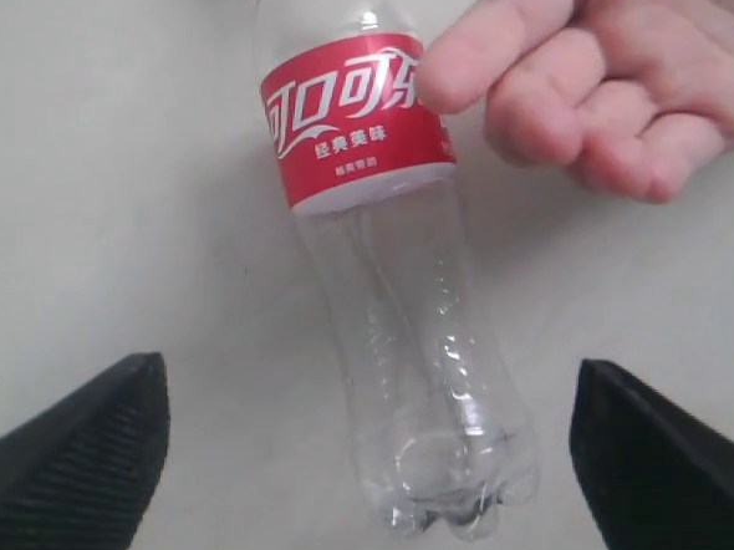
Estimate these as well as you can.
### From where this photo was taken, how far away is the red-label bottle located at <386, 280>?
(A) 25 centimetres
(B) 54 centimetres
(C) 37 centimetres
(D) 79 centimetres
(A) 25 centimetres

### The red-label bottle located at <386, 280> to the spot at <203, 388>, how far?
(A) 1 centimetre
(B) 2 centimetres
(C) 9 centimetres
(D) 4 centimetres
(C) 9 centimetres

### which is nearer, the spot at <717, 101> or the spot at <220, 67>
(A) the spot at <717, 101>
(B) the spot at <220, 67>
(A) the spot at <717, 101>

### Depth-wise, which is further back, the spot at <617, 177> or the spot at <378, 544>?
(A) the spot at <617, 177>
(B) the spot at <378, 544>
(B) the spot at <378, 544>

### How far is the spot at <133, 276> to the spot at <617, 177>?
(A) 10 centimetres
(B) 39 centimetres
(C) 19 centimetres
(C) 19 centimetres

### distance from camera to the spot at <133, 276>?
(A) 46 centimetres
(B) 26 centimetres
(B) 26 centimetres

### Does the spot at <436, 363> lie beyond 46 centimetres of the camera?
(A) No
(B) Yes
(A) No

### Is the spot at <203, 388> less than 10 centimetres away from where the picture was taken?
(A) No
(B) Yes
(A) No

